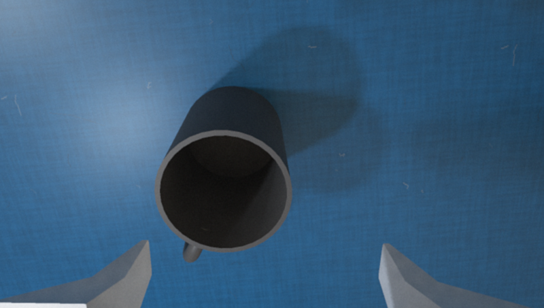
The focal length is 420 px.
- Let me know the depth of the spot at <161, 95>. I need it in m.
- 0.322 meters
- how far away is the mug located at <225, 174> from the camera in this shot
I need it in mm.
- 344 millimeters
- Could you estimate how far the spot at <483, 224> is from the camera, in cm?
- 37.5 centimeters
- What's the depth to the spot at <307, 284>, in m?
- 0.393 meters
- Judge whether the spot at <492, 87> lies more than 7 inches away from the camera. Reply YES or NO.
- YES
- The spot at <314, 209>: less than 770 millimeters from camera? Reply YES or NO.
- YES
